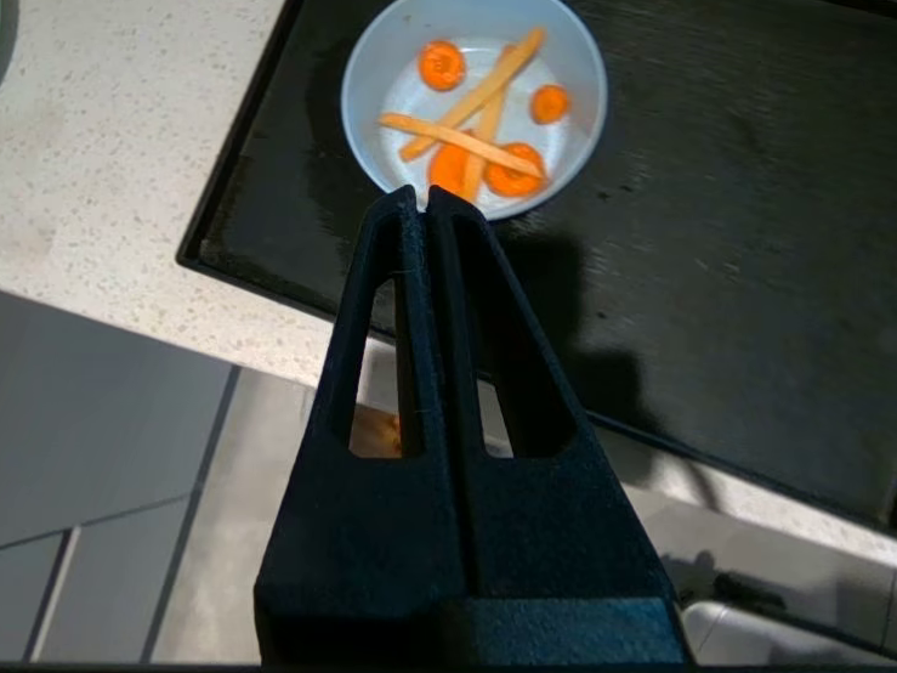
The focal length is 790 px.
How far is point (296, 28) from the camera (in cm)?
43.6
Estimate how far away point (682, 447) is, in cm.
36.2
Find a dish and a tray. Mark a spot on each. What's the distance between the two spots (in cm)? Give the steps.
Dish: at (475, 12), depth ≈ 39.2 cm
Tray: at (749, 261), depth ≈ 37.6 cm
Difference across the image ≈ 17.9 cm
Depth difference = 39.2 − 37.6 = 1.6 cm
Total distance = √(difference across the image² + depth difference²) = √(17.9² + 1.6²) = 18.0 cm
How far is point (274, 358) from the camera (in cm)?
41.0
